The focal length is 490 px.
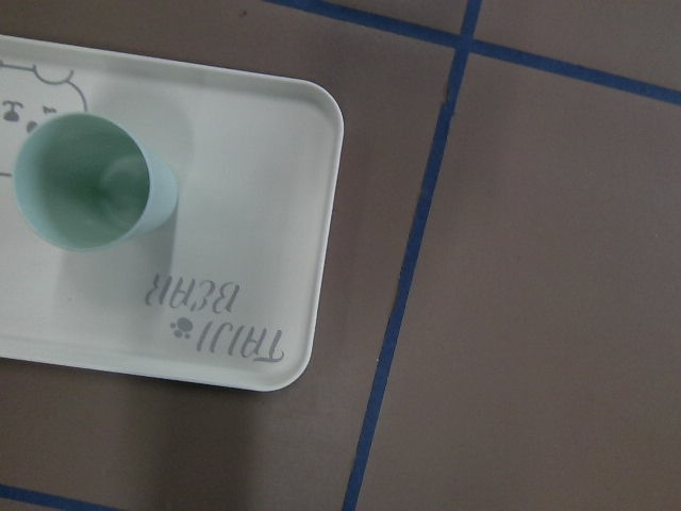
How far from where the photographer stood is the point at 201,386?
0.362 m

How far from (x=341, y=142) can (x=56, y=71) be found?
0.674 feet

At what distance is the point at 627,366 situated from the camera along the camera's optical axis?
1.223 ft

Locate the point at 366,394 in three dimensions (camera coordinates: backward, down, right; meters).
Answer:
(-0.367, 0.105, 0.018)

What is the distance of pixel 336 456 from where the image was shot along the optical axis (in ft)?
1.208

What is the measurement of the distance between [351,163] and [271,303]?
11.8 cm

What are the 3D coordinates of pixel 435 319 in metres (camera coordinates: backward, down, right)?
(-0.366, 0.049, 0.070)

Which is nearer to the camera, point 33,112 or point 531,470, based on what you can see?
point 33,112

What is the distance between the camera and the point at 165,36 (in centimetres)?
34.7

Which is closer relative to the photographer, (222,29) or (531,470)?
(222,29)

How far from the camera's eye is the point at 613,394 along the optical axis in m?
0.374

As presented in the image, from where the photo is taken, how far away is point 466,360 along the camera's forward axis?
1.208 ft

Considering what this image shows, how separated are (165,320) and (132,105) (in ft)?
0.508

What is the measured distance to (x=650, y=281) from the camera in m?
0.370

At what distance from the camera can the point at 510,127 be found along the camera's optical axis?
0.360 metres

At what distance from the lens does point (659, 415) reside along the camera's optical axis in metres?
0.376

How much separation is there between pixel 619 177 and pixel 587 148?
32mm

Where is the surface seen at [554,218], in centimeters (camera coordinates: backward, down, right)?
(-36.5, -2.6, 15.8)

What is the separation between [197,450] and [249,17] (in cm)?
31.7

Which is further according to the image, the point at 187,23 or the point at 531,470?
the point at 531,470

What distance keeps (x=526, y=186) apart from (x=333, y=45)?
17.4 cm
